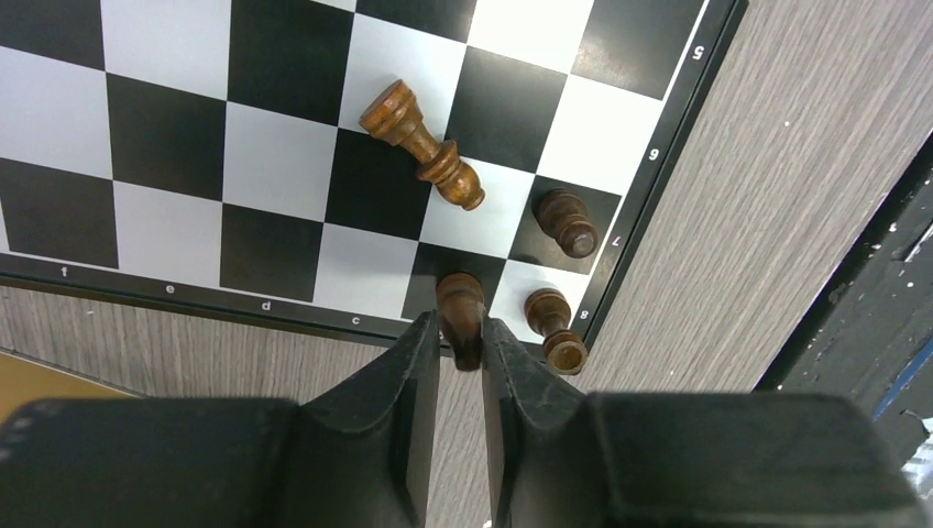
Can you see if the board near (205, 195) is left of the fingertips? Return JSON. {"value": true}
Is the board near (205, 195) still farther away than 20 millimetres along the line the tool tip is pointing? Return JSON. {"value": true}
